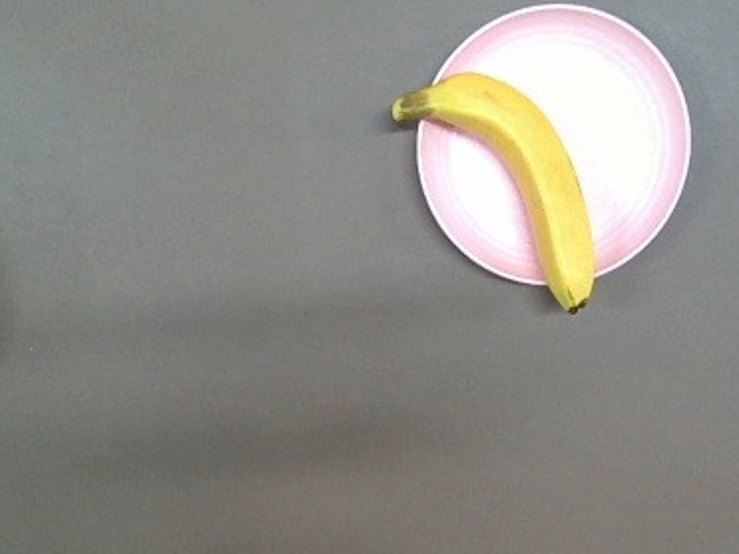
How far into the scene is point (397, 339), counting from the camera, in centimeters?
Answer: 61 cm
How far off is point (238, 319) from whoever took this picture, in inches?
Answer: 25 in
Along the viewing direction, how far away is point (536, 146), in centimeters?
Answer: 54 cm
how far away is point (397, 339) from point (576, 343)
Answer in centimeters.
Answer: 14 cm
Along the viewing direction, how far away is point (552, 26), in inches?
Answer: 22 in
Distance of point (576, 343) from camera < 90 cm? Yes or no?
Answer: yes
